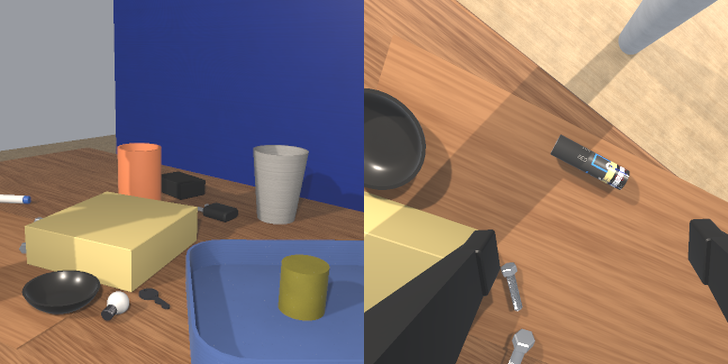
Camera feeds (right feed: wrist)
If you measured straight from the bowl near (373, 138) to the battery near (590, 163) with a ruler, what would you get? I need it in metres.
The distance is about 0.177 metres.
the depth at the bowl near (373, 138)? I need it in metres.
The camera is 0.258 metres from the bowl near (373, 138).
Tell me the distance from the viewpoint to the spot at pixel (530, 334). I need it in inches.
11.9 inches.
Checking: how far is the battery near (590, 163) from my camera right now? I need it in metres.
That's 0.226 metres.
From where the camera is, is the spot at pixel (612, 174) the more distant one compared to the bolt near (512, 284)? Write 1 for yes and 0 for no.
0
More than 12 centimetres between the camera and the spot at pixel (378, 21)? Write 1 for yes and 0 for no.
1
